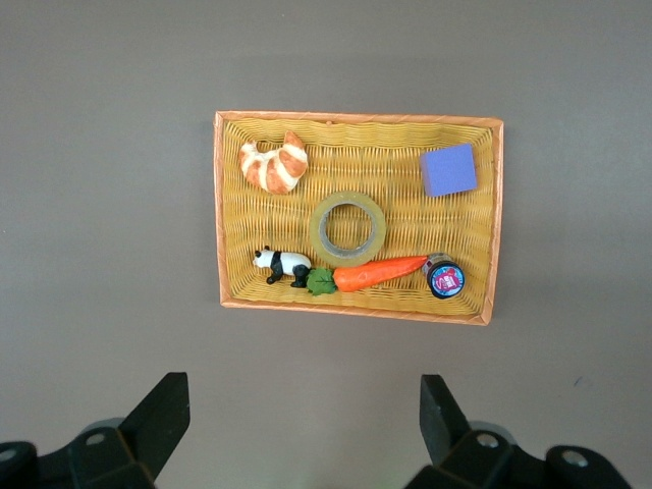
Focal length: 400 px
Is the panda toy to the right or left of the gripper in the image?
Left
Does the distance from the fingertips to the tape, in a straight line, come to more than 30 inches? Write 1 for yes and 0 for no.
0
Right or left — which way should the gripper go to back away from the carrot?
Left
